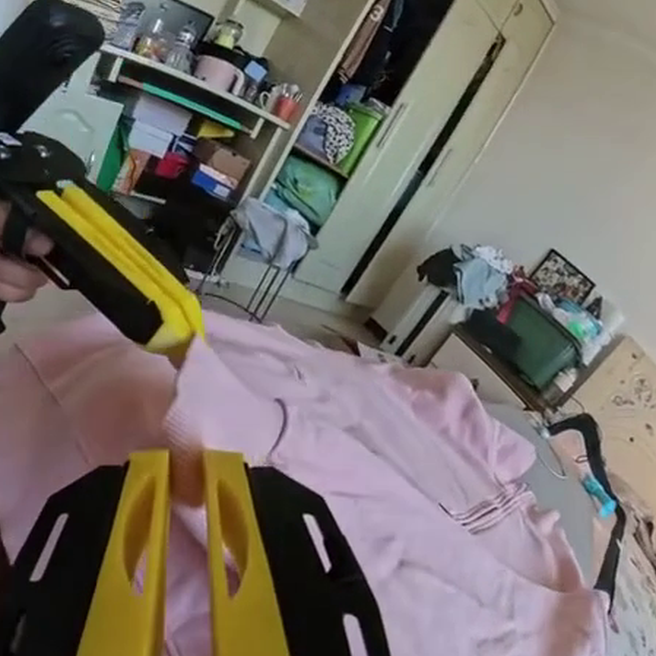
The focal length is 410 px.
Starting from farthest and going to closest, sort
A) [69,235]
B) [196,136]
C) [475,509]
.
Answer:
[196,136]
[475,509]
[69,235]

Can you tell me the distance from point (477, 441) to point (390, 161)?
7.248ft

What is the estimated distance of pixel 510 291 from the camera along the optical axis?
2198mm

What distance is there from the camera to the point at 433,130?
252.2 cm

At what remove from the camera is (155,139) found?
77.02 inches

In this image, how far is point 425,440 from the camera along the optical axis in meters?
0.529

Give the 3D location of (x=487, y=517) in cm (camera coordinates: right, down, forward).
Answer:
(20.0, 20.4, 45.5)

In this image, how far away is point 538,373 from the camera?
6.693 ft

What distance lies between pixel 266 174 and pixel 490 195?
1501 mm

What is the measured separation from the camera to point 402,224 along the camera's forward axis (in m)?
2.762

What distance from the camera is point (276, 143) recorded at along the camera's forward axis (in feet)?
6.849

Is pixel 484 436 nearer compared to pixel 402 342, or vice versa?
pixel 484 436

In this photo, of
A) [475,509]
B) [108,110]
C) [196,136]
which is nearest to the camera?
[475,509]

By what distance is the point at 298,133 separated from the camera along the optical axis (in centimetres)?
207.3

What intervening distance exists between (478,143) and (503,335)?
1395 millimetres

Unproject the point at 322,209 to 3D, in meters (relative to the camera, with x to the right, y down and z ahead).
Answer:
(-0.008, -0.680, 2.462)

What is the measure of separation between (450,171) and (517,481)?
8.164 ft

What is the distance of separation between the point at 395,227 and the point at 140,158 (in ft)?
5.088

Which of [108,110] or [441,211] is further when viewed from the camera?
[441,211]

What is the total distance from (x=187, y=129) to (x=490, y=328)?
1.836m

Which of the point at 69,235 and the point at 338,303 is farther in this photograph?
the point at 338,303

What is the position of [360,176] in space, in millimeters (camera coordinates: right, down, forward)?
(218, -870, 2441)

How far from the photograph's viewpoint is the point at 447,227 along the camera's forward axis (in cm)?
290.1
